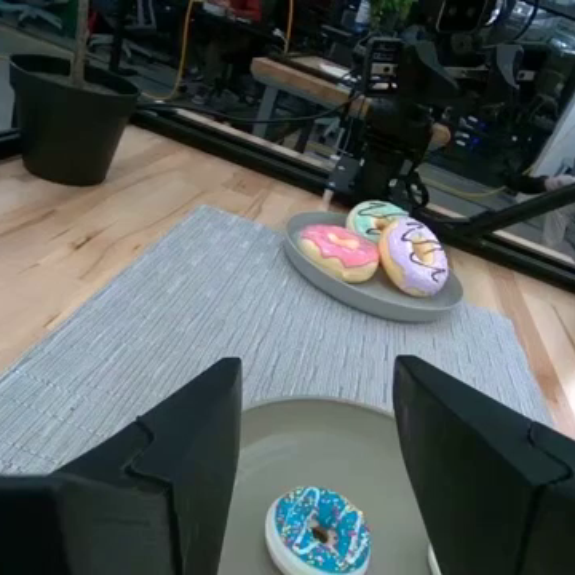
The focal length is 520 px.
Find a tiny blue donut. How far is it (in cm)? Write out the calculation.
Position in the image: (315, 527)
Endpoints: (265, 531), (368, 531)
Span in the image = 368 - 265 = 103 px
Actual span ≈ 4.9 cm
Distance = focal length · actual span / span in the image = 520 · 4.9 / 103 = 24.7 cm
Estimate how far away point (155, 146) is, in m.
0.706
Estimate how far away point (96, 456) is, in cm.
6.5
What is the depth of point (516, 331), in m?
0.546
